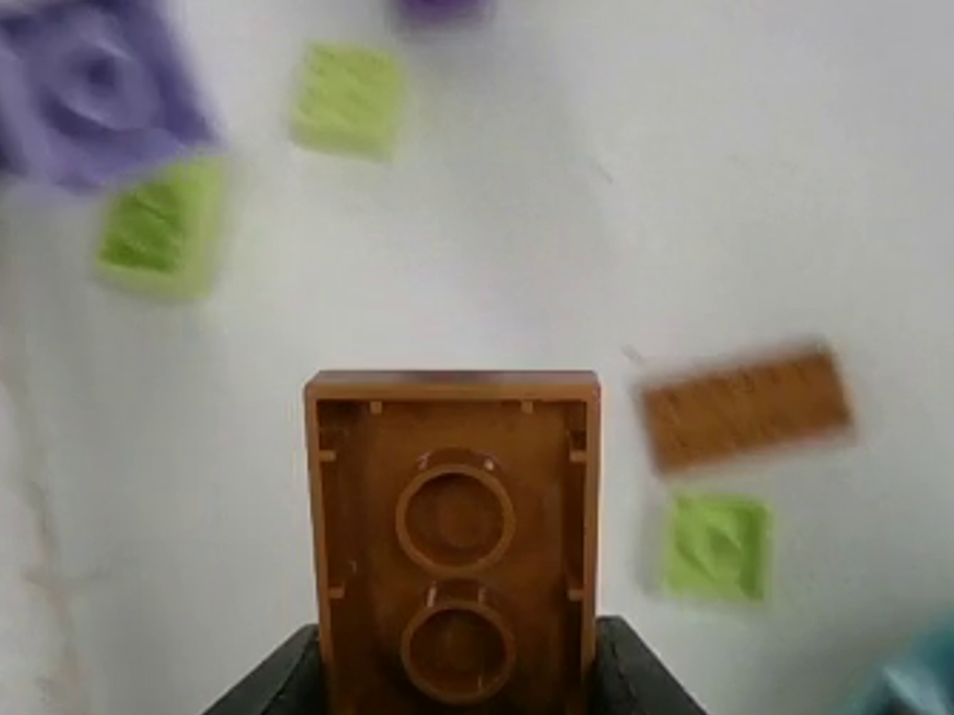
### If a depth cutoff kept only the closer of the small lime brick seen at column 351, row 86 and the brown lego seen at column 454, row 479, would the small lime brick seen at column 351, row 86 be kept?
no

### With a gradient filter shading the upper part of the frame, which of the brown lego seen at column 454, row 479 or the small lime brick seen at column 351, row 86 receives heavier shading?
the small lime brick

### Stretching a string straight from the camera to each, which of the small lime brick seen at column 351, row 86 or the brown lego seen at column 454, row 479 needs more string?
the small lime brick

